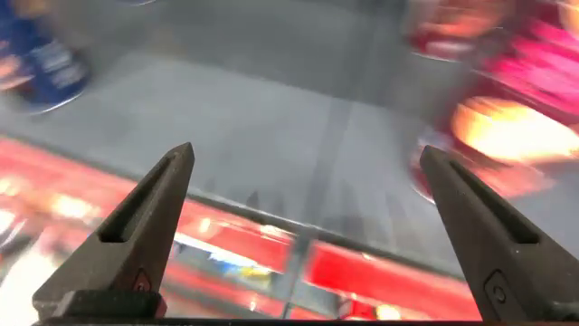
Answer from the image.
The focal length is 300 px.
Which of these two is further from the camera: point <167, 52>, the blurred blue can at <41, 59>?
point <167, 52>
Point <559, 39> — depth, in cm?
11.8
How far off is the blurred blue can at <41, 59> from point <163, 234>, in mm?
233
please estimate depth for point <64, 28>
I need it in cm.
31.7
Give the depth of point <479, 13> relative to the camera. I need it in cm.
27.2
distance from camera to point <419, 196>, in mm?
230
